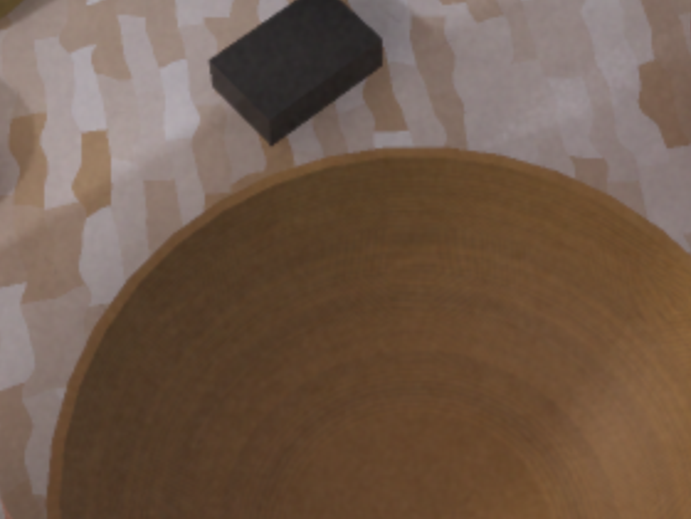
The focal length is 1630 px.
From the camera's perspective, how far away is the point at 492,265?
432mm

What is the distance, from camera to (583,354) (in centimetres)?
42.9

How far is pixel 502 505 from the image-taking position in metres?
0.42

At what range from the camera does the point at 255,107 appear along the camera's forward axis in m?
0.47

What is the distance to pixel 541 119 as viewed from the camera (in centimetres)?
48.5

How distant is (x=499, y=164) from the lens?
0.41 metres

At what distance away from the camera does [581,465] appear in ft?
1.40

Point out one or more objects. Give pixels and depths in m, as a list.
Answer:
- block (297, 63): 0.478 m
- bowl (425, 470): 0.430 m

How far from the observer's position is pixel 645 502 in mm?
415
